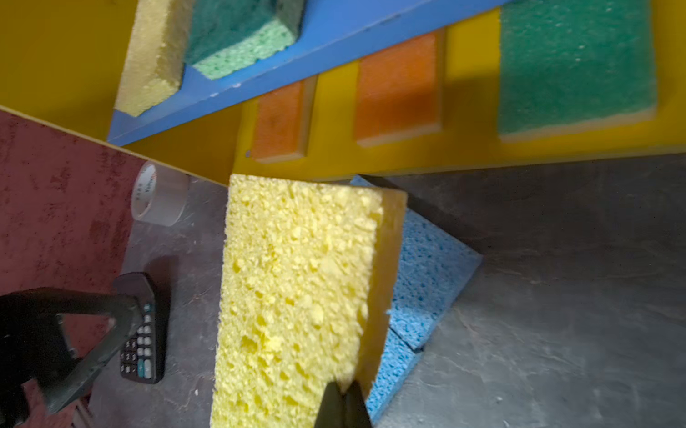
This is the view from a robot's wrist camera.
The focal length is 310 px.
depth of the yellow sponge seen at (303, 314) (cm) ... 9.9
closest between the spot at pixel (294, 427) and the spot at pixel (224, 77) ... spot at pixel (294, 427)
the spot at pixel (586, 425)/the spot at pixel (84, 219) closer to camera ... spot at pixel (586, 425)
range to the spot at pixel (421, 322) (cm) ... 20.6
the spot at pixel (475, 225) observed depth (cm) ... 21.4
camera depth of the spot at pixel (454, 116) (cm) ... 22.5
